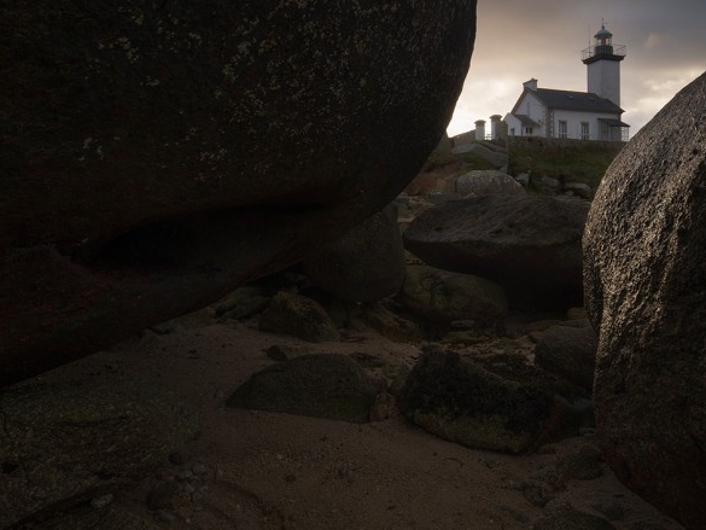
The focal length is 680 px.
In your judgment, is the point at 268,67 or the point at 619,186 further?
the point at 619,186

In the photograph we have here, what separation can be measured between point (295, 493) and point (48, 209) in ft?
4.45

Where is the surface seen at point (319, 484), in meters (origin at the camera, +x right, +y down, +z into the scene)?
(-0.12, 0.84, 2.69)

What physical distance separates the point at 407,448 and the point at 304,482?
1.81 feet

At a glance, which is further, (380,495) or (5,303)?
(380,495)

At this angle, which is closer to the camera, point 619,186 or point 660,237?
point 660,237

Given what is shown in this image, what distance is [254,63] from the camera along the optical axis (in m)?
1.95

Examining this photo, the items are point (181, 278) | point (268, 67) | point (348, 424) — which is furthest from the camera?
point (348, 424)

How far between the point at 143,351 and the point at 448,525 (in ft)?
7.41

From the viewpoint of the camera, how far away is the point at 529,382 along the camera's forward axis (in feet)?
12.1

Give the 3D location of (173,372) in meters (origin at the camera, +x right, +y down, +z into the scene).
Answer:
(-0.95, 0.57, 3.79)

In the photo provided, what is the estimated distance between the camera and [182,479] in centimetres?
264

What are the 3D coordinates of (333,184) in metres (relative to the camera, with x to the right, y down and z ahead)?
(-0.07, -0.31, 2.61)

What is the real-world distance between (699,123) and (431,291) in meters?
3.73

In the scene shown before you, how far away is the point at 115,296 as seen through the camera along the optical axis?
2.38 metres

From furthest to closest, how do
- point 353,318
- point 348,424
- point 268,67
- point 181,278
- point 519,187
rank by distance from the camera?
point 519,187
point 353,318
point 348,424
point 181,278
point 268,67

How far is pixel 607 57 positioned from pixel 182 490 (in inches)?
1722

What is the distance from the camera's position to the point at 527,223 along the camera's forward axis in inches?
222

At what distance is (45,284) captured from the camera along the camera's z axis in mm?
2143

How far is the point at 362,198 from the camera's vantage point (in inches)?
116

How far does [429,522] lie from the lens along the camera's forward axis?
8.04ft

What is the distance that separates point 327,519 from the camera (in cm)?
246

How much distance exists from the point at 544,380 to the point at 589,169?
14.8m
